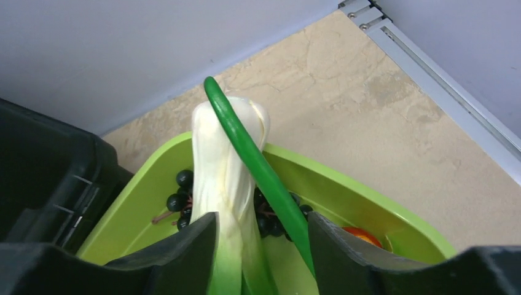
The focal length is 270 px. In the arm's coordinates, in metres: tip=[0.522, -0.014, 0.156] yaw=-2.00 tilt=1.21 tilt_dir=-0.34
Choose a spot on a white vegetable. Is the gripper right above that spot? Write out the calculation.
White vegetable: pixel (223, 180)
Going straight down, the gripper lands at: (293, 246)
Offset right in the image ≈ -0.034 m
Offset up in the image ≈ 0.034 m
Image right, in the arm's axes = (cos(yaw), sin(yaw)) = (cos(-2.00), sin(-2.00)) = (-0.416, -0.909)
Image up, in the arm's axes = (-sin(yaw), cos(yaw)) = (0.909, -0.416)
Move = offset right × image right + offset up × image up = -0.034 × (-0.416, -0.909) + 0.034 × (0.909, -0.416) = (0.045, 0.017) m
New position = tip + move = (0.522, -0.014) + (0.045, 0.017) = (0.567, 0.003) m
Distance to move = √(0.045² + 0.017²) = 0.048 m
Lined up (within 0.02 m)? 0.048 ≥ 0.02, so no
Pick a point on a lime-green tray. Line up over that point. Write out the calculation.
Lime-green tray: pixel (353, 206)
Going straight down, the gripper lands at: (293, 246)
Offset right in the image ≈ 0.058 m
Offset up in the image ≈ 0.023 m
Image right, in the arm's axes = (cos(yaw), sin(yaw)) = (cos(-2.00), sin(-2.00)) = (-0.416, -0.909)
Image up, in the arm's axes = (-sin(yaw), cos(yaw)) = (0.909, -0.416)
Move = offset right × image right + offset up × image up = 0.058 × (-0.416, -0.909) + 0.023 × (0.909, -0.416) = (-0.003, -0.062) m
New position = tip + move = (0.522, -0.014) + (-0.003, -0.062) = (0.519, -0.076) m
Distance to move = √((-0.003)² + (-0.062)²) = 0.062 m
Already lined up (within 0.02 m)? 0.062 ≥ 0.02, so no
